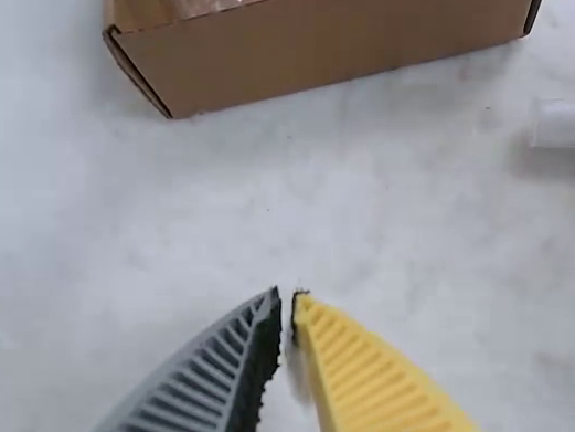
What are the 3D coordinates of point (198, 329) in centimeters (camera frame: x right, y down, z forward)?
(-3.2, 4.1, 18.1)

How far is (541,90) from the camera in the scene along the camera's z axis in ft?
0.63

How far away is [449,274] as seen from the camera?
0.17m

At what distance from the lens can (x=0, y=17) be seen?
272 millimetres

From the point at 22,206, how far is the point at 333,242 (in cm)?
13.5

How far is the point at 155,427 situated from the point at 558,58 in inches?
7.78

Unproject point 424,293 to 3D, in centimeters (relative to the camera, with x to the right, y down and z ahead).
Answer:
(4.7, 2.7, 16.9)

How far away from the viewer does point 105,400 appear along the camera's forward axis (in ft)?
0.58

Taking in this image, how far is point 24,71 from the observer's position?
0.25 m

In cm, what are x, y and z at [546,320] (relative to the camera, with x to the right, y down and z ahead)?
(8.4, 3.4, 15.8)

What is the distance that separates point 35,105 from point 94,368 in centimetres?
13.1

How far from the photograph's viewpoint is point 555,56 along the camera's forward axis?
19.5 centimetres

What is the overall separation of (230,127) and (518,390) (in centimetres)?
14.7

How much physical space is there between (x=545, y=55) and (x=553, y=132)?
0.132 ft

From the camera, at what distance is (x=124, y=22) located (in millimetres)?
183

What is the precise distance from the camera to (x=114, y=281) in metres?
0.20

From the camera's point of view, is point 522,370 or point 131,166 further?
point 131,166

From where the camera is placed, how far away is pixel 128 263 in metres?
0.20

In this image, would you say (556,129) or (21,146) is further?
(21,146)

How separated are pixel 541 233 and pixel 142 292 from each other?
14.6 cm
